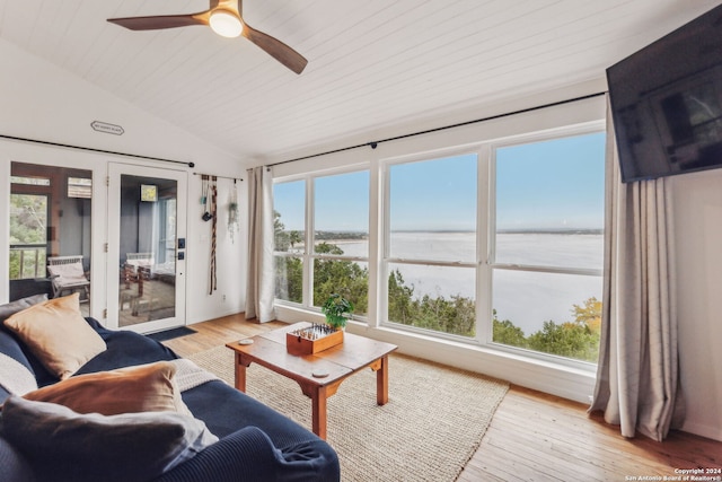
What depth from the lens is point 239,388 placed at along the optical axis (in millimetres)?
2240

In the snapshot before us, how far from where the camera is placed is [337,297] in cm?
242

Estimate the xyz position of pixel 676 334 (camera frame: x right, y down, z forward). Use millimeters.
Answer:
(1929, 573, 1979)

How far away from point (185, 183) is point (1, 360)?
3.11 m

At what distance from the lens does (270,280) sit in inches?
176

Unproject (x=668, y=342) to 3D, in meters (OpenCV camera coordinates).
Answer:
(1.86, 0.61, 1.96)

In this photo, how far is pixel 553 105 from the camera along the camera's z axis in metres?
2.46

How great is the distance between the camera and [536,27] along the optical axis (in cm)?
197

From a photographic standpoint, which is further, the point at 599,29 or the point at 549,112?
the point at 549,112

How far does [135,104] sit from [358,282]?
3.30 meters

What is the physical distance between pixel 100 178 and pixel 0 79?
109 cm

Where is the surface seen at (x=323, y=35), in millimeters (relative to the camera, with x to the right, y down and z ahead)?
(-265, -1442, 2271)

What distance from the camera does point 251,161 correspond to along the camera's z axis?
15.7ft

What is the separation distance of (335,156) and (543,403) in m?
3.08

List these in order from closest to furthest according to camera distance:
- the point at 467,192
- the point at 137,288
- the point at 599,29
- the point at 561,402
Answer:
the point at 599,29 → the point at 561,402 → the point at 467,192 → the point at 137,288

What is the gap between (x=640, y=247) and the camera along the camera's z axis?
6.70ft

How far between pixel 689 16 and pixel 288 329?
3165 millimetres

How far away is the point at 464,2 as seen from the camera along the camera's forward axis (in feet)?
6.14

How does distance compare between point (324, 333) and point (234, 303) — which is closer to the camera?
point (324, 333)

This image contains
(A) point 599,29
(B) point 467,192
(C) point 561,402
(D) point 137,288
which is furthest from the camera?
(D) point 137,288

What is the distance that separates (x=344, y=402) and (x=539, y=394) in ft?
4.92

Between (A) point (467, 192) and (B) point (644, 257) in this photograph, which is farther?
(A) point (467, 192)

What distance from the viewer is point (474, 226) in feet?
9.84
